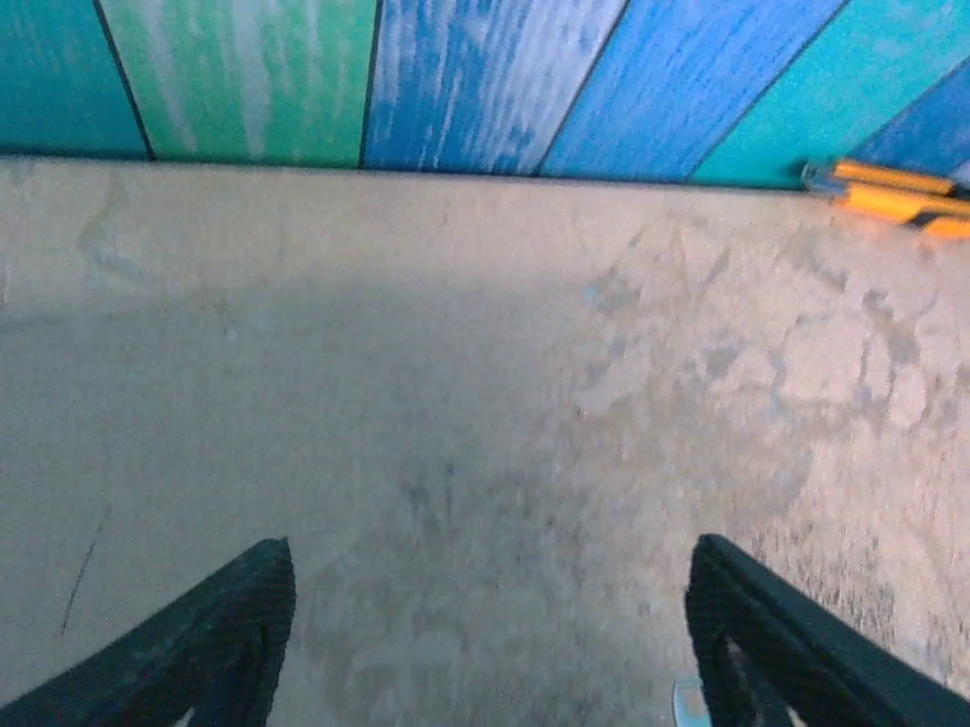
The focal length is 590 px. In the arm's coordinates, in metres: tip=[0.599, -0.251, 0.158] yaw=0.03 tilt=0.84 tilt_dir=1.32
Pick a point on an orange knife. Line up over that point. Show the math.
Orange knife: at (894, 197)
Spot straight below the gripper: (383, 567)
Offset right in the image ≈ 0.289 m
Offset up in the image ≈ 0.205 m
Image right, in the arm's axes = (cos(yaw), sin(yaw)) = (cos(0.03), sin(0.03)) = (1.000, 0.030)
Image up, in the arm's axes = (-sin(yaw), cos(yaw)) = (-0.030, 1.000)
Move = offset right * image right + offset up * image up = 0.289 * (1.000, 0.030) + 0.205 * (-0.030, 1.000) = (0.283, 0.214) m
New position = tip + move = (0.599, -0.251) + (0.283, 0.214) = (0.882, -0.037) m
Length of the move = sqrt(0.283^2 + 0.214^2) = 0.355 m
Lined up to begin with (within 0.02 m)? 0.355 >= 0.02, so no
